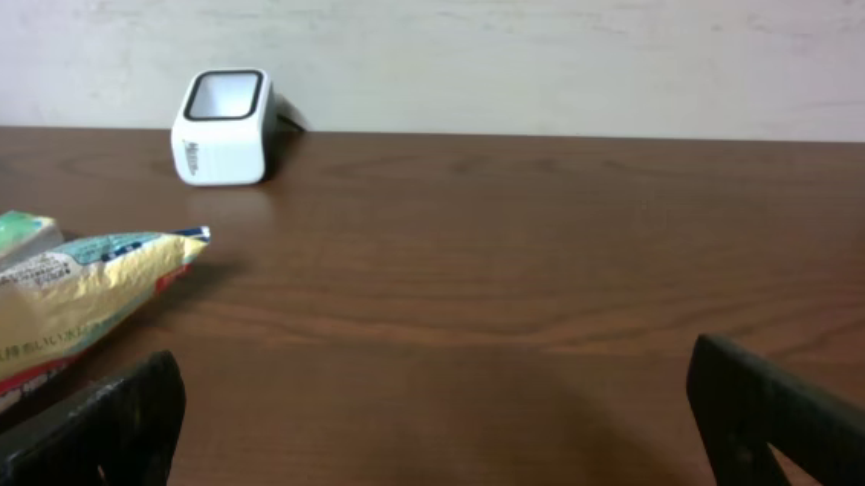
**Question:** Side of the package near (23, 318) with respect to the end effector: left or right?
**Answer:** left

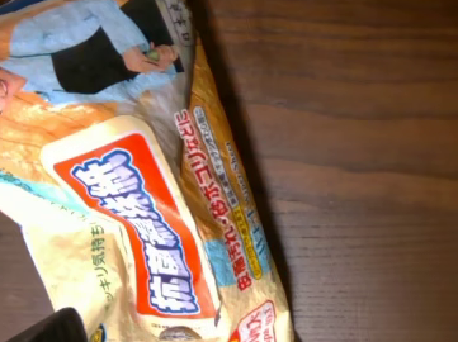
**Question:** Side of the package with respect to the end effector: left or right?
**Answer:** left

